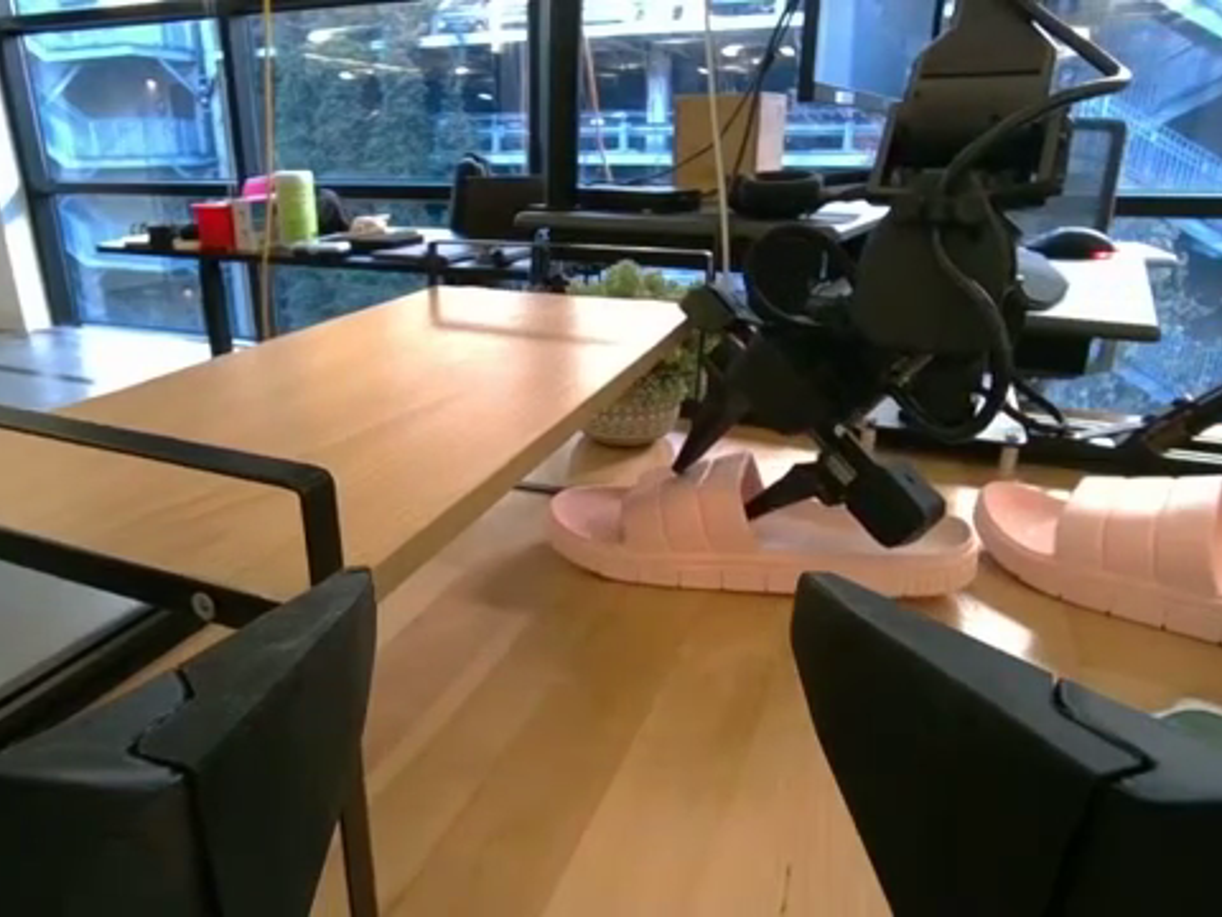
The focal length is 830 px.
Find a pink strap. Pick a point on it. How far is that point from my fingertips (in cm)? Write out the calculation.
Where the fingertips would meet: pixel (593, 610), depth ≈ 11.0 cm
Pink strap: pixel (681, 508), depth ≈ 50.0 cm
Forward = object depth − fingertip depth = 50.0 − 11.0 = 39.0 cm
Right of the fingertips ≈ 8.9 cm
Down from the fingertips ≈ 0.7 cm
Total distance = √(forward² + right² + down²) = √(39.0² + 8.9² + 0.7²) = 40.0 cm
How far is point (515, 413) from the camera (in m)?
0.342
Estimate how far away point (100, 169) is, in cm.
389.2
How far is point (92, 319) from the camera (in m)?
4.168
